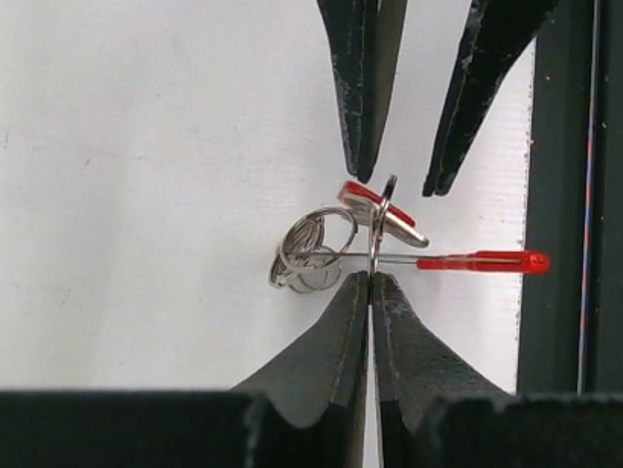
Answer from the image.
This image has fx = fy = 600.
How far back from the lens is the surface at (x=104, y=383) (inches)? 12.0 in
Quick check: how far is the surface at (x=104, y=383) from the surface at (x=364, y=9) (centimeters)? 25.7 cm
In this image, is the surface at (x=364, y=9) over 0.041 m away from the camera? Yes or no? Yes
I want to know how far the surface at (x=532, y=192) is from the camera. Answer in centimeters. 30.1 cm
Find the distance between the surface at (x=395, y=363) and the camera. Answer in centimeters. 8.9 cm
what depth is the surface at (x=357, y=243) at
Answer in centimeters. 30.2 cm
